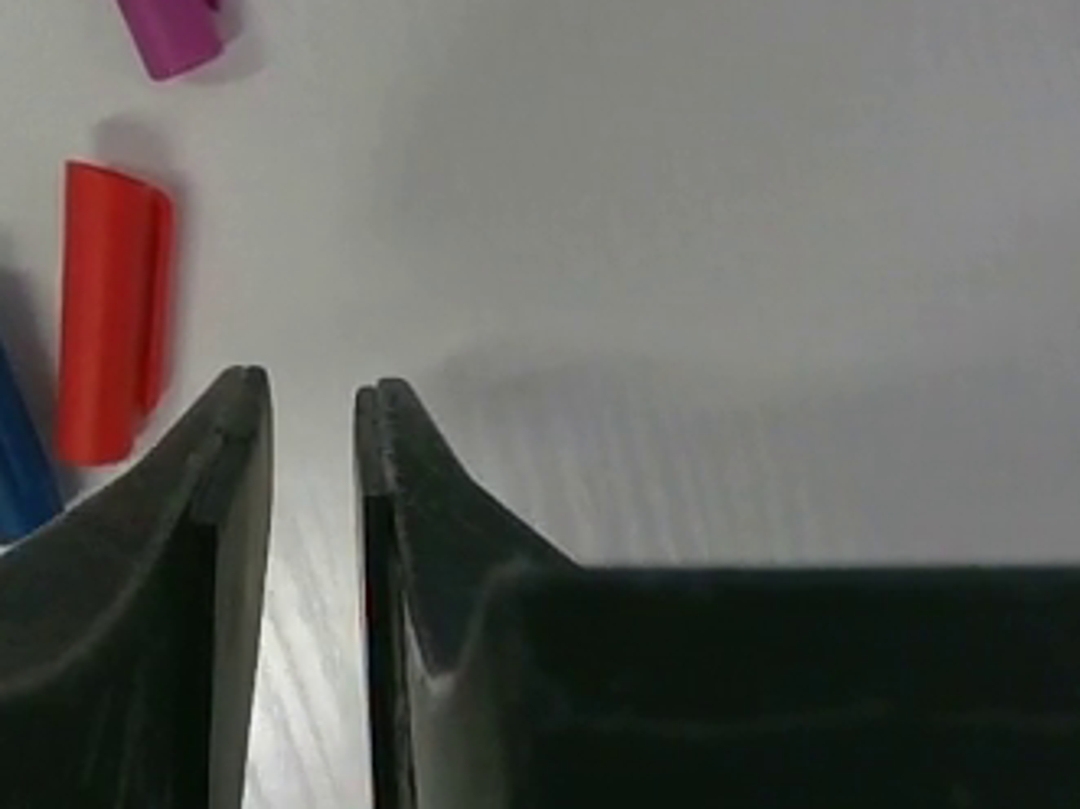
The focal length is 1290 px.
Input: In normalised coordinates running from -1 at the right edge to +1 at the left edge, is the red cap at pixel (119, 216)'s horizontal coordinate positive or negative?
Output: positive
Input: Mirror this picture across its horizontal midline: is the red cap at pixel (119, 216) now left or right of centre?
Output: left
